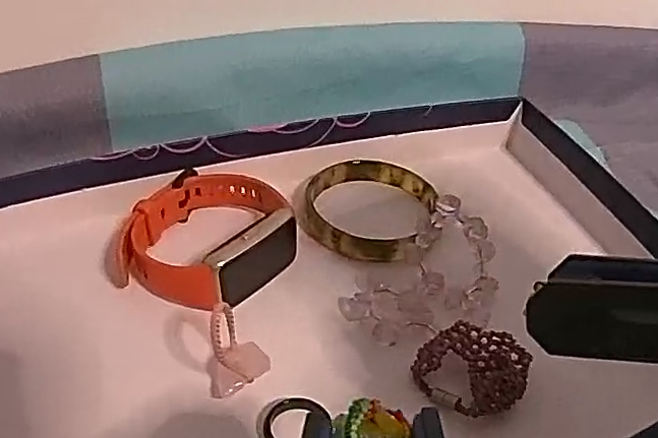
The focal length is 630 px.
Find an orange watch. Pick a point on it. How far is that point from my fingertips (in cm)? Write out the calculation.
Where the fingertips would meet: at (366, 434), depth ≈ 13.1 cm
Orange watch: at (235, 268), depth ≈ 21.8 cm
Forward = object depth - fingertip depth = 21.8 - 13.1 = 8.7 cm
Right of the fingertips ≈ -4.6 cm
Down from the fingertips ≈ -3.6 cm
Total distance = sqrt(forward^2 + right^2 + down^2) = sqrt(8.7^2 + (-4.6)^2 + (-3.6)^2) = 10.5 cm
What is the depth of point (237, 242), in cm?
22.1
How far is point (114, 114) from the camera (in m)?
0.29
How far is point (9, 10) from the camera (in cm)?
25.3
